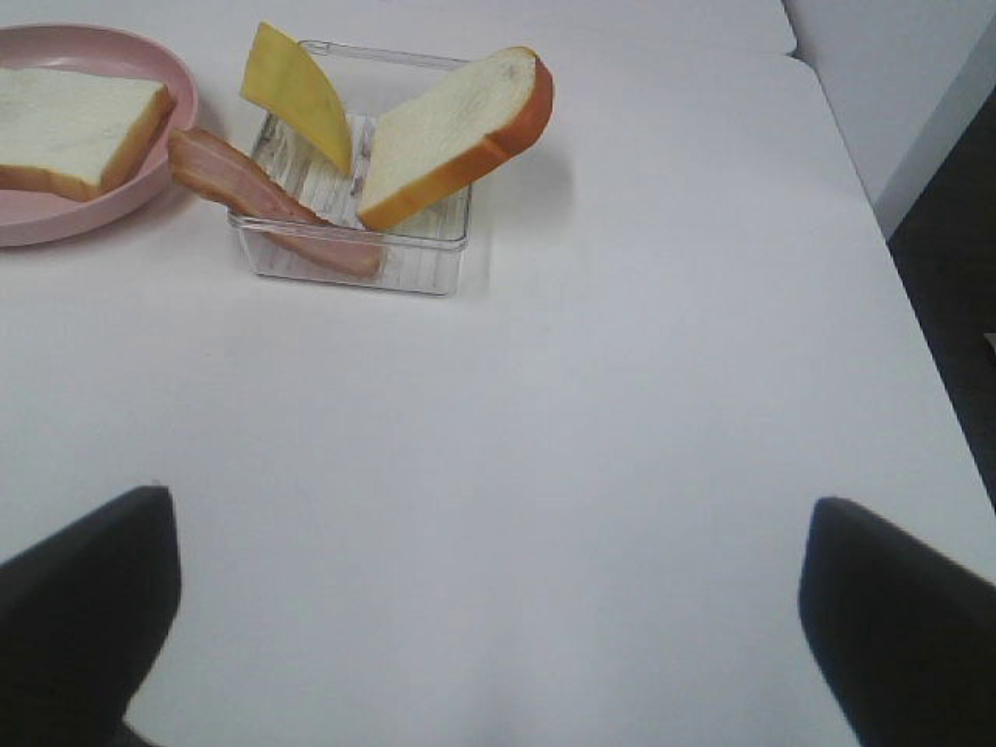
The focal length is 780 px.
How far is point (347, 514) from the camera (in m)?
0.37
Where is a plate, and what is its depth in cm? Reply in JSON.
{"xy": [33, 217], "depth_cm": 46.2}
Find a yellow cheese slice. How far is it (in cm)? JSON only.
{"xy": [285, 81], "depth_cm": 49.1}
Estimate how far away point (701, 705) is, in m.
0.33
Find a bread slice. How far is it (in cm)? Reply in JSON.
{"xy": [486, 112], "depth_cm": 44.4}
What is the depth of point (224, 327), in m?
0.43
